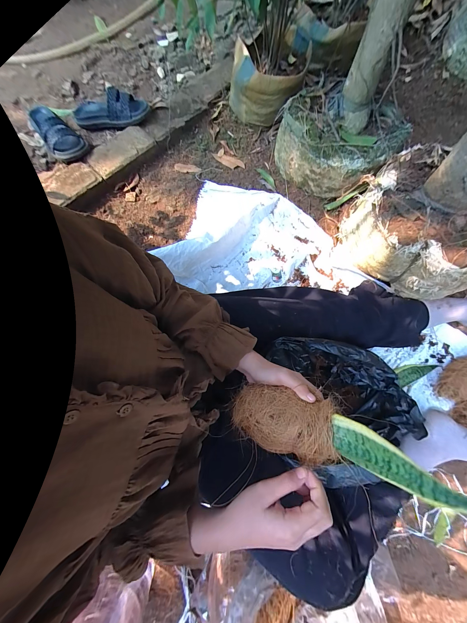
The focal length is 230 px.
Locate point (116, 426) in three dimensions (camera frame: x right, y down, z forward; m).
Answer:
(-0.123, 0.121, 0.241)

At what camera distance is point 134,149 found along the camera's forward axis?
71.0 cm

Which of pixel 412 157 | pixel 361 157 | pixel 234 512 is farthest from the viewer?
pixel 361 157

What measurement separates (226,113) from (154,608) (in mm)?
1358

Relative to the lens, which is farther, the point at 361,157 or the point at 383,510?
the point at 361,157

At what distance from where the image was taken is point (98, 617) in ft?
1.127

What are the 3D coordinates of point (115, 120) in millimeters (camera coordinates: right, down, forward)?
(-372, -602, 721)

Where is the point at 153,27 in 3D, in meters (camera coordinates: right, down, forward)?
(-0.327, -1.160, 0.934)

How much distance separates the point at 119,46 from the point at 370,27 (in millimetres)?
932

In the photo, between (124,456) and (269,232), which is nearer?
(124,456)

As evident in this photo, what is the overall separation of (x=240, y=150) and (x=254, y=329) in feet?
2.107

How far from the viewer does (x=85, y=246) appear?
0.239m

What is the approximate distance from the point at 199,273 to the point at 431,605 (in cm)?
93.2

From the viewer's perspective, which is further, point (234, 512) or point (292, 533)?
point (234, 512)

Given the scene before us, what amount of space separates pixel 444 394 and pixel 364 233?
446 millimetres

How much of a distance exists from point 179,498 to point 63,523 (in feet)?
0.522

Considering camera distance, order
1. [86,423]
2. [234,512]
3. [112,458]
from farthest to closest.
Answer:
1. [234,512]
2. [112,458]
3. [86,423]

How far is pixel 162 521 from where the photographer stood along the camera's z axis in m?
0.284

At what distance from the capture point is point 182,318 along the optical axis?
37.9cm

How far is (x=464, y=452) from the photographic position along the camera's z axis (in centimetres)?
52.3

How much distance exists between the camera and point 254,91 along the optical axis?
66.3cm

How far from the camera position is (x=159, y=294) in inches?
14.64

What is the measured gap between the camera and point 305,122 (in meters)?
0.585
